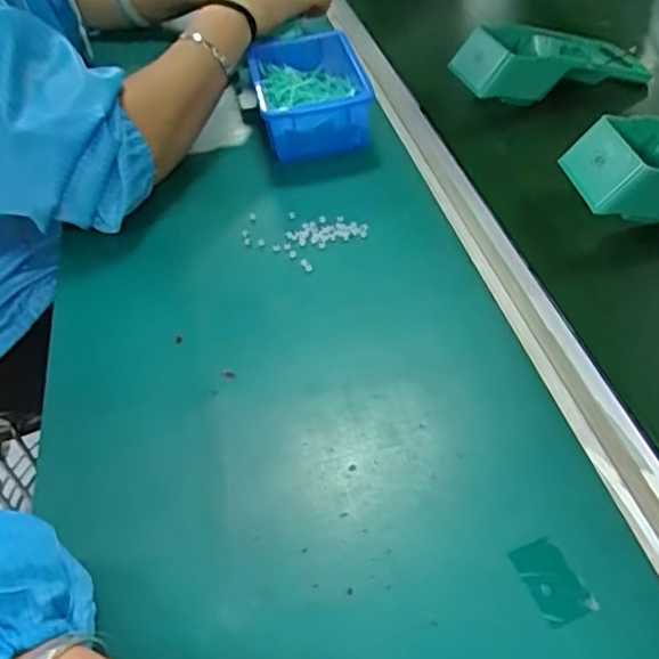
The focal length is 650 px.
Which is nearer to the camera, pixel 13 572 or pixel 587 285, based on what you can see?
pixel 13 572

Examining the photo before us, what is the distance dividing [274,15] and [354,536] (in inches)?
22.44

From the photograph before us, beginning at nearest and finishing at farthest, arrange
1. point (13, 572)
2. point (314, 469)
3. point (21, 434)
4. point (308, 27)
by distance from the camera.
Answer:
1. point (13, 572)
2. point (314, 469)
3. point (308, 27)
4. point (21, 434)

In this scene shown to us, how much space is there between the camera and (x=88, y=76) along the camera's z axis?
1.575ft

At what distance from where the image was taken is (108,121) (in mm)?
479

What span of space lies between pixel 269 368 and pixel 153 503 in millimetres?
107

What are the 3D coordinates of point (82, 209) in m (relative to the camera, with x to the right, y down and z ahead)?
(-0.190, -0.093, 0.505)

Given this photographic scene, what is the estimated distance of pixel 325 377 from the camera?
404 millimetres

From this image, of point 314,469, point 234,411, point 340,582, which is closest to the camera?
point 340,582

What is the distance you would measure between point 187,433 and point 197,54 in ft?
1.146

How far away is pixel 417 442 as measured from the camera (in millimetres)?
369

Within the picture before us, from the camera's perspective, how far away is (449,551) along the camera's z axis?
324 mm

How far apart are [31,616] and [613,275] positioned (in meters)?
0.406

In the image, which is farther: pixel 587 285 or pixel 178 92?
pixel 178 92

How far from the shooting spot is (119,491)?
0.371m

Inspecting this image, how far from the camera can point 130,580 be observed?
32.8 cm

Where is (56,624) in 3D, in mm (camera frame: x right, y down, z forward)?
(-112, 121, 269)

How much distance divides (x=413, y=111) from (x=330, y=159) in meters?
0.090

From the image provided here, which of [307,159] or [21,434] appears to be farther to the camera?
[21,434]

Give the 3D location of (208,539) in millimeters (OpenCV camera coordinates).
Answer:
(-63, 109, 339)

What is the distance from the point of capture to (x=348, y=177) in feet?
1.887

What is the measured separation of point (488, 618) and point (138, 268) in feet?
1.161

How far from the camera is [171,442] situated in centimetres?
39.3
